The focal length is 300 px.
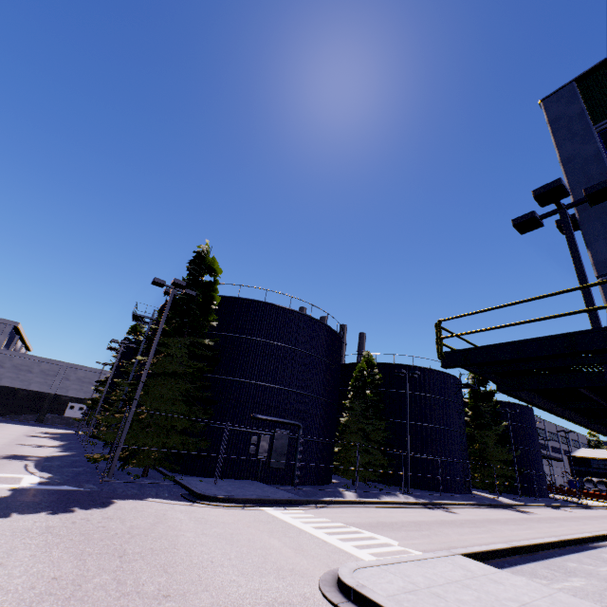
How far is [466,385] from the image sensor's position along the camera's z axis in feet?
115

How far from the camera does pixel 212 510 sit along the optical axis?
38.0 ft

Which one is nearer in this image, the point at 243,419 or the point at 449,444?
the point at 243,419

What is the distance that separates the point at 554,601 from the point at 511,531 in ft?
37.7

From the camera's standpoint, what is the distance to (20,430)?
36000mm

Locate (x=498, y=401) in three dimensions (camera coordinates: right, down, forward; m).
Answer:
(29.40, 14.81, 45.78)

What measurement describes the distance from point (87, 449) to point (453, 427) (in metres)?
35.4

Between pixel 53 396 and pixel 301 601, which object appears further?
pixel 53 396

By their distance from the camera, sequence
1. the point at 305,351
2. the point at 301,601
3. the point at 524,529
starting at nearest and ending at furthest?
the point at 301,601 < the point at 524,529 < the point at 305,351

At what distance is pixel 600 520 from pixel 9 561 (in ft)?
131

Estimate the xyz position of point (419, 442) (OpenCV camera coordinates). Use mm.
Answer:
(11981, 14328, 31297)

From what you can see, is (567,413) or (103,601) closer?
(103,601)

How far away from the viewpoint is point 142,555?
22.6 feet

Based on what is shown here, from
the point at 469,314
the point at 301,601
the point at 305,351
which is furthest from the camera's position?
the point at 305,351

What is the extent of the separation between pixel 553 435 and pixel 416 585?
308ft

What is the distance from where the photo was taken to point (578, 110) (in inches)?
394

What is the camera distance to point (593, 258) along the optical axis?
326 inches

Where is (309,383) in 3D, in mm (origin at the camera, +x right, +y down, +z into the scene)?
(476, 6185, 23422)

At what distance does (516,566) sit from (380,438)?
64.4ft

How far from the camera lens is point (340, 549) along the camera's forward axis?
9.15 metres

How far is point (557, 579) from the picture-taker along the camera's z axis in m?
9.84

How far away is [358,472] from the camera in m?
24.9

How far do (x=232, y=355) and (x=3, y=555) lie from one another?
51.8ft
